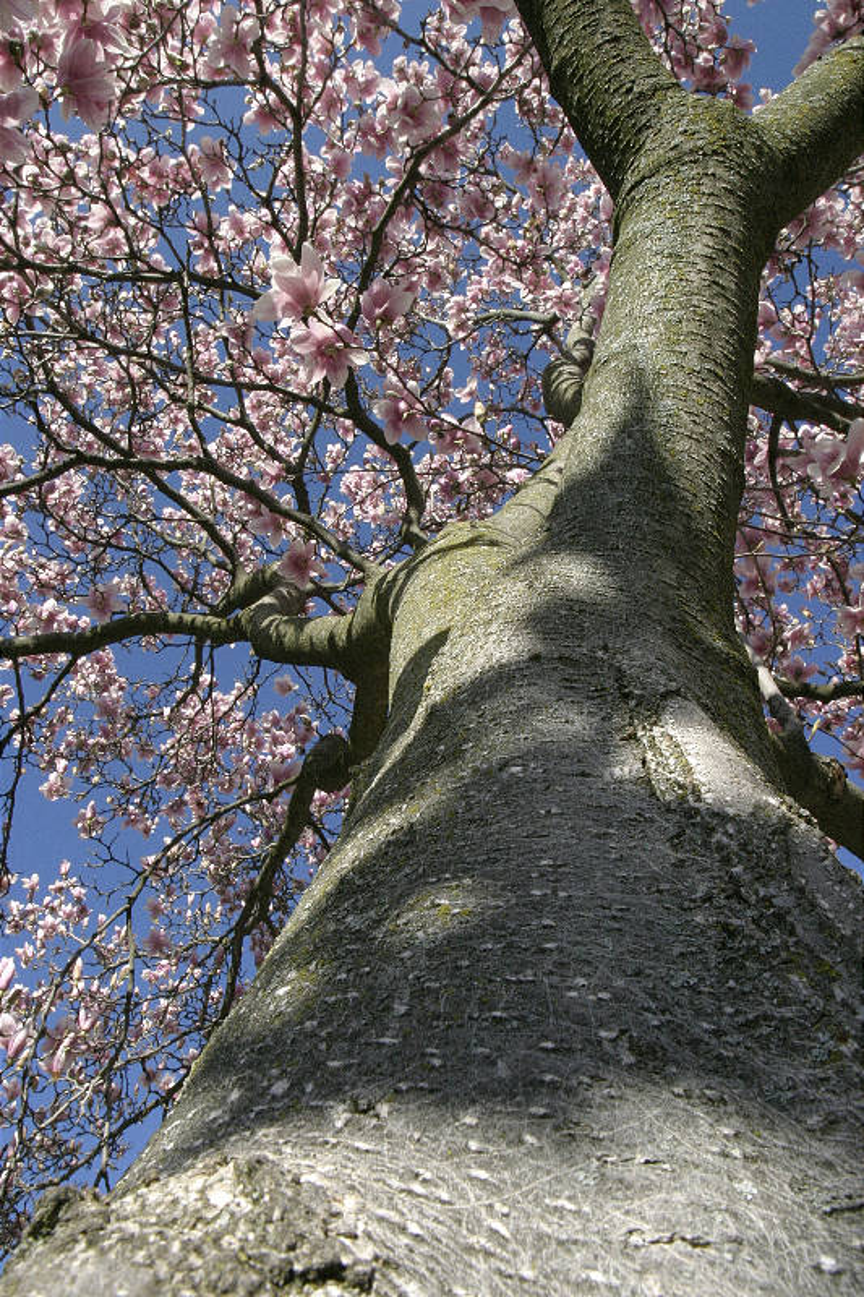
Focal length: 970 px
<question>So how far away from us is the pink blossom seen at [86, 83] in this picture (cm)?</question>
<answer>105.9 centimetres</answer>
